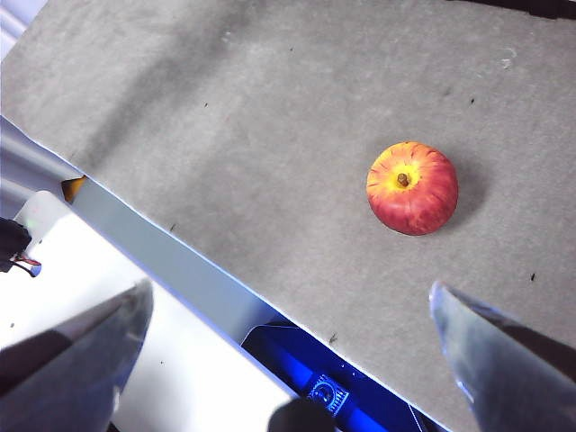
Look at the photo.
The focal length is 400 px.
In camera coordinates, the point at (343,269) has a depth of 36.6 centimetres.
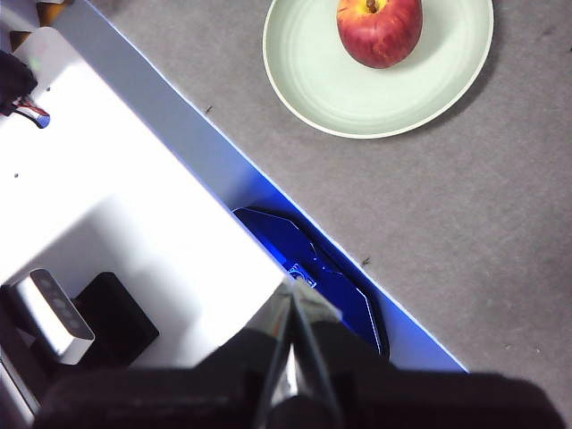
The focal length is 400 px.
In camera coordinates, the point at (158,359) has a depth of 38.5 centimetres.
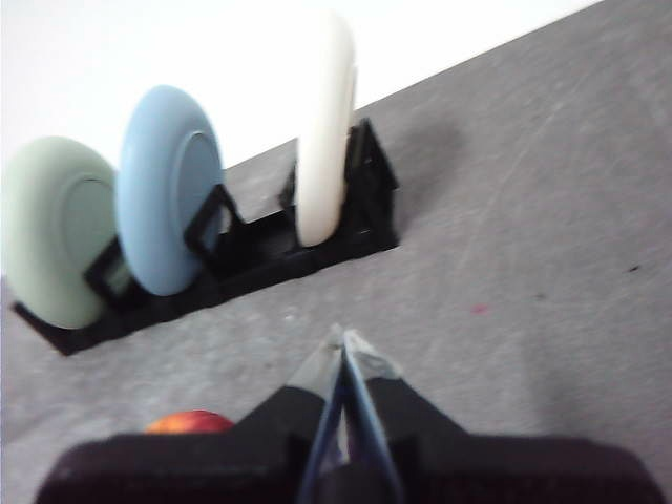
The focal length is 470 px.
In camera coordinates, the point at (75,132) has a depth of 80.8 centimetres.
